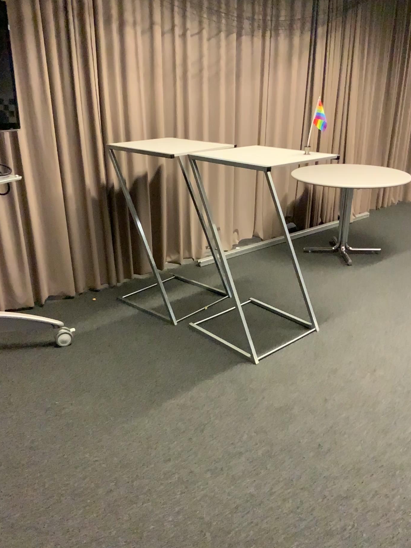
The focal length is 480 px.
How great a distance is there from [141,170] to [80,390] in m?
1.81

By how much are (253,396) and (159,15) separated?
267 cm

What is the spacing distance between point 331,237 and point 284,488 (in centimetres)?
336

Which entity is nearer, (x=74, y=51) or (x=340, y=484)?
(x=340, y=484)

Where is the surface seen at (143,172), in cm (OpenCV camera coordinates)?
(-47, -77, 362)

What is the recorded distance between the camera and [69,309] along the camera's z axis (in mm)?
3301

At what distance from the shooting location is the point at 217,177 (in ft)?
13.7

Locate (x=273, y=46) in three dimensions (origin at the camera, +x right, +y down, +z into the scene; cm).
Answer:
(58, -195, 406)

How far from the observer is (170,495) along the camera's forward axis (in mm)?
1830

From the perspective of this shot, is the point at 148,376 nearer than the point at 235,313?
Yes

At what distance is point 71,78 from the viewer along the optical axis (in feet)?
9.98

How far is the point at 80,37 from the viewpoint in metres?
3.01

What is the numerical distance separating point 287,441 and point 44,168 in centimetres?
224

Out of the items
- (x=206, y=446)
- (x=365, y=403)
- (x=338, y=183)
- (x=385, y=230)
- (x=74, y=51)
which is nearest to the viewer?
(x=206, y=446)

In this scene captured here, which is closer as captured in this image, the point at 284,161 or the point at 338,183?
the point at 284,161

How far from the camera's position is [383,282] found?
3.74 metres

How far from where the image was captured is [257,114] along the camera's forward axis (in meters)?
4.18

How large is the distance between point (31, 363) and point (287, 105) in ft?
10.3

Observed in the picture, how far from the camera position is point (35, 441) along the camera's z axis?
210 cm

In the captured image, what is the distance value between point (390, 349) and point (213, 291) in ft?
4.34

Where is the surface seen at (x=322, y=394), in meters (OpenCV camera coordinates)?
(0.59, 0.61, 2.42)

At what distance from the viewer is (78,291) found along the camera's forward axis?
354 cm

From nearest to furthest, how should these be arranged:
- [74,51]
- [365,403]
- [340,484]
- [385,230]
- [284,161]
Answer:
[340,484] < [365,403] < [284,161] < [74,51] < [385,230]
